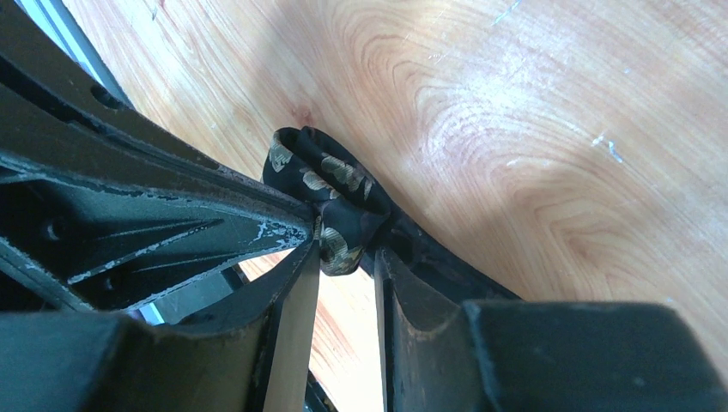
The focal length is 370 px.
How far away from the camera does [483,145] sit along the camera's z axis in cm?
13.3

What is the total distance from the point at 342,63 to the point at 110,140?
3.69 inches

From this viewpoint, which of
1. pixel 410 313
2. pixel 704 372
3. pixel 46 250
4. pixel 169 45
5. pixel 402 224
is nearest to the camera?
pixel 704 372

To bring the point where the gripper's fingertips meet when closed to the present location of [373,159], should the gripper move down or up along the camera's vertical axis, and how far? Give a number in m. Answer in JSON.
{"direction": "up", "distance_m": 0.038}

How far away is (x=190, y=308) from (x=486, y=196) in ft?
0.840

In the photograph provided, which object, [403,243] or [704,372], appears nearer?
[704,372]

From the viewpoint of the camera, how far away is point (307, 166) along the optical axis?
0.498ft

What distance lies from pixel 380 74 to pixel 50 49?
107 millimetres

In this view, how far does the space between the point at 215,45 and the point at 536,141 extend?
0.573 ft

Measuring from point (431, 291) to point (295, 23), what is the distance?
0.137 meters

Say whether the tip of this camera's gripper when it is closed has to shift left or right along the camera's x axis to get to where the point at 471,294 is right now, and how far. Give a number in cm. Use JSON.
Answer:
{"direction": "right", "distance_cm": 4.8}

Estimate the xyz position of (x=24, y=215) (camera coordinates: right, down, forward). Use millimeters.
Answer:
(-93, 3, 100)

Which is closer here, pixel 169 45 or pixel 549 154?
pixel 549 154

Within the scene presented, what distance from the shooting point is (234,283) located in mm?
259

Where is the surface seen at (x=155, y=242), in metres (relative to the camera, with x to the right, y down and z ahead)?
(-0.068, 0.013, 0.123)

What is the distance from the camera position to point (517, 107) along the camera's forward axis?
0.123 meters

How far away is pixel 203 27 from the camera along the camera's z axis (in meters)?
0.205

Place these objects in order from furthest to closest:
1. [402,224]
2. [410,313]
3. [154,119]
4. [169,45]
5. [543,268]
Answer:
[154,119] > [169,45] > [402,224] > [543,268] > [410,313]

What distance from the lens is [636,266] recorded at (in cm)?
11.5

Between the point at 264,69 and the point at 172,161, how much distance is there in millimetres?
89

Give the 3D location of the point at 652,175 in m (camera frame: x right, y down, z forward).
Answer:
(0.086, -0.008, 0.107)

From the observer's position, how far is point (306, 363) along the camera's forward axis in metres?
0.122

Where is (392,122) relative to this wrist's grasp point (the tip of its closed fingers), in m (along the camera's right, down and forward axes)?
(0.019, -0.052, 0.003)

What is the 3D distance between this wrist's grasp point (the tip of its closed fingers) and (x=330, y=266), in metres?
0.010

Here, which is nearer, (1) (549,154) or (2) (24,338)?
(2) (24,338)

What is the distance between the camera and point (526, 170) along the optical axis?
126mm

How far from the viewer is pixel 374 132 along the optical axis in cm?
15.8
